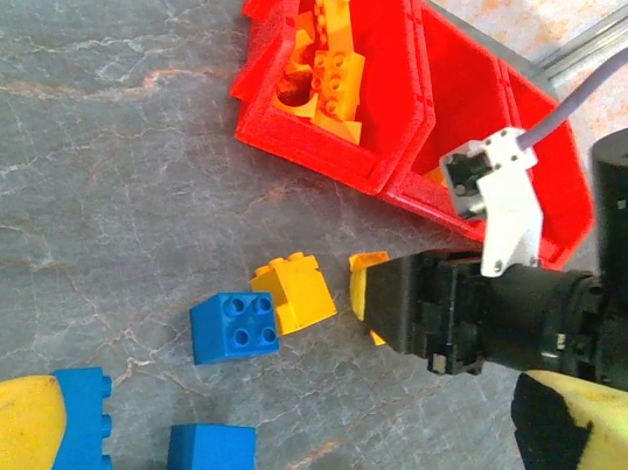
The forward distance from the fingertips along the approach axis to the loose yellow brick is 15 centimetres.
